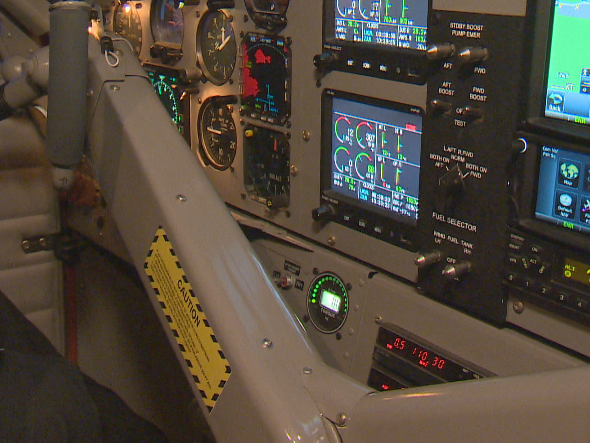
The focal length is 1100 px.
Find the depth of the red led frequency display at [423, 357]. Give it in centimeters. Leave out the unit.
102.0

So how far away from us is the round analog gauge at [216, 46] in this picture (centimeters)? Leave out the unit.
124.2

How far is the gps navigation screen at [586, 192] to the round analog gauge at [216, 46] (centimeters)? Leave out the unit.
51.9

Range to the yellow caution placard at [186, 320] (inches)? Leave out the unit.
33.7

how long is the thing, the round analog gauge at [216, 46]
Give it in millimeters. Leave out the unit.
82

